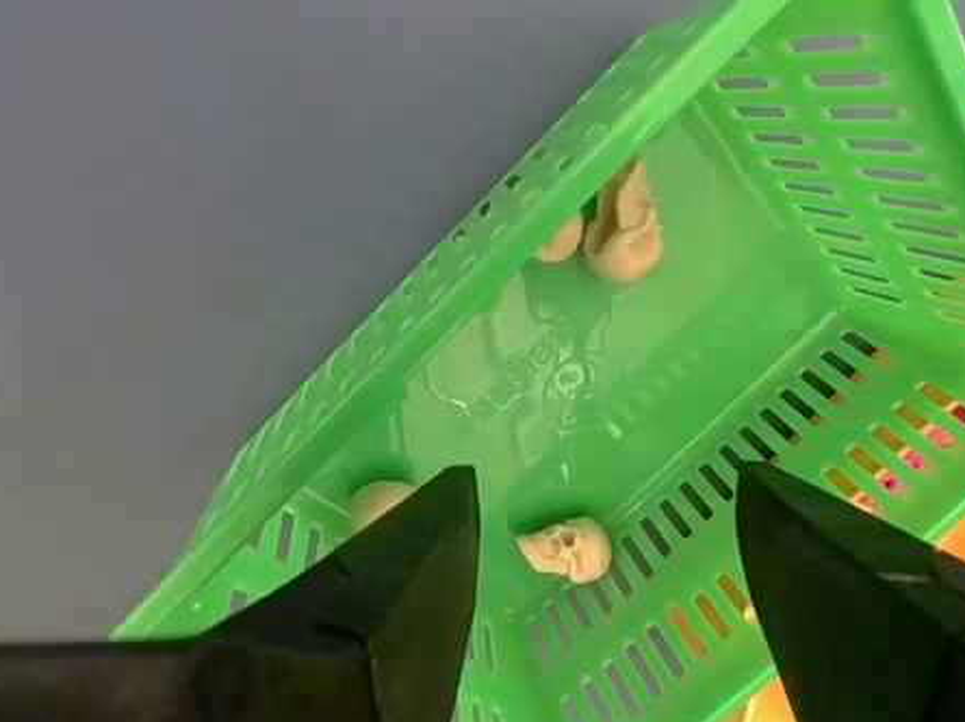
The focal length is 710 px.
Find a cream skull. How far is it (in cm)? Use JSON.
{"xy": [569, 549], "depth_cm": 17.4}
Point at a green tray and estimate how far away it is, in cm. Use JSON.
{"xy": [842, 339], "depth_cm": 17.6}
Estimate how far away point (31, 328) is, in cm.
13.0
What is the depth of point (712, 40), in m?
0.084
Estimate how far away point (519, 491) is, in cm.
17.5
